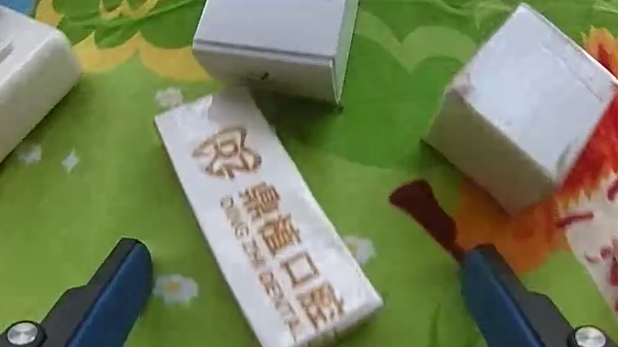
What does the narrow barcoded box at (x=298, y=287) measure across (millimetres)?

approximately 29 millimetres

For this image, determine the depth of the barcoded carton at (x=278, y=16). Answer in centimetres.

approximately 12.1 centimetres

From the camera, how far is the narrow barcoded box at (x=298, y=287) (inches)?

approximately 3.9 inches

